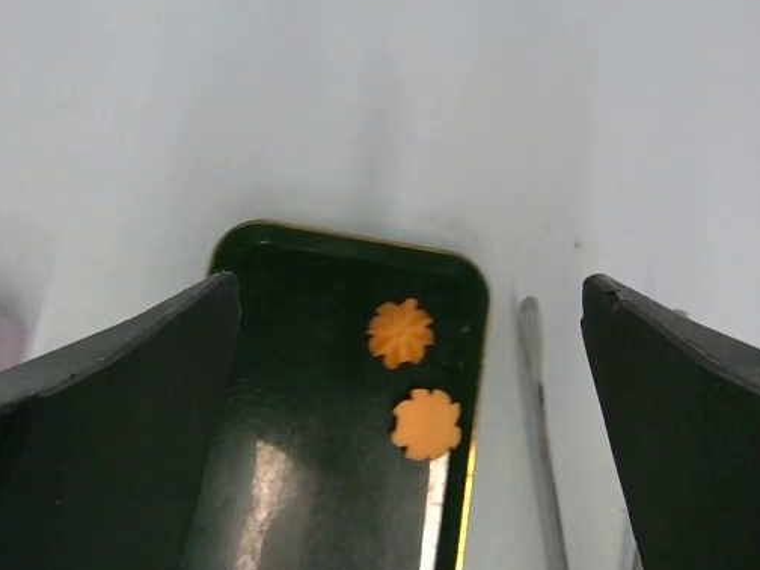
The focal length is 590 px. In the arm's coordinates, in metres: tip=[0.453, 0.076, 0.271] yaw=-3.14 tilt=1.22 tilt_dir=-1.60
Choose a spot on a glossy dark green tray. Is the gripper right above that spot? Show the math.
Glossy dark green tray: pixel (309, 492)
Spot straight below the gripper: (378, 369)
Offset right in the picture: about -0.040 m
Offset up in the picture: about -0.074 m
Picture right, in the arm's axes = (cos(yaw), sin(yaw)) = (cos(-3.14), sin(-3.14)) = (-1.000, -0.002)
Picture up, in the arm's axes = (-sin(yaw), cos(yaw)) = (0.002, -1.000)
Move = offset right * picture right + offset up * picture up = -0.040 * (-1.000, -0.002) + (-0.074) * (0.002, -1.000) = (0.040, 0.074) m
Goal = tip + move = (0.453, 0.076) + (0.040, 0.074) = (0.493, 0.150) m
Length of the move = sqrt(0.040^2 + 0.074^2) = 0.084 m
Lined up (within 0.02 m)? 0.084 >= 0.02, so no
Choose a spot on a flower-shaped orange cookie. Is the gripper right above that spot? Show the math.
Flower-shaped orange cookie: pixel (427, 432)
Spot straight below the gripper: (378, 369)
Offset right in the picture: about 0.031 m
Offset up in the picture: about -0.038 m
Picture right, in the arm's axes = (cos(yaw), sin(yaw)) = (cos(-3.14), sin(-3.14)) = (-1.000, -0.002)
Picture up, in the arm's axes = (-sin(yaw), cos(yaw)) = (0.002, -1.000)
Move = offset right * picture right + offset up * picture up = 0.031 * (-1.000, -0.002) + (-0.038) * (0.002, -1.000) = (-0.031, 0.038) m
Goal = tip + move = (0.453, 0.076) + (-0.031, 0.038) = (0.422, 0.114) m
Length of the move = sqrt((-0.031)^2 + 0.038^2) = 0.049 m
Lined up (within 0.02 m)? 0.049 >= 0.02, so no
